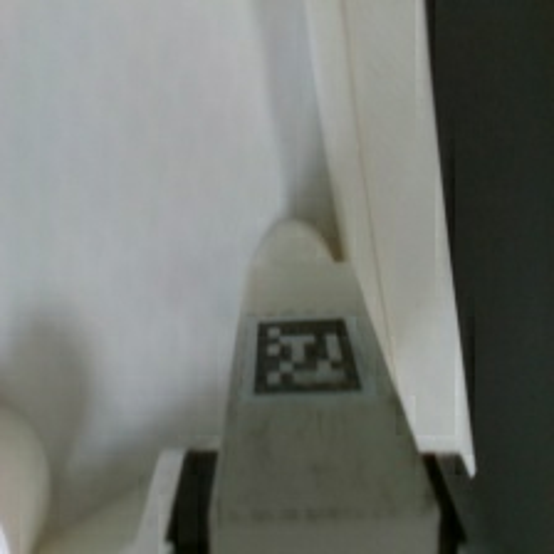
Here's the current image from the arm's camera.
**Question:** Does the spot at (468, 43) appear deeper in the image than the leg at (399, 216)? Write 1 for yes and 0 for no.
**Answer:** 1

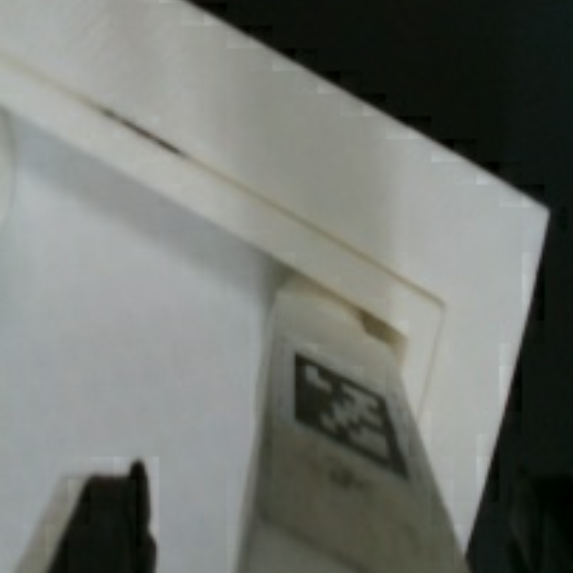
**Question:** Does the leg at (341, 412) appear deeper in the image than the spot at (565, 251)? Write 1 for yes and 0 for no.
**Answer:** 0

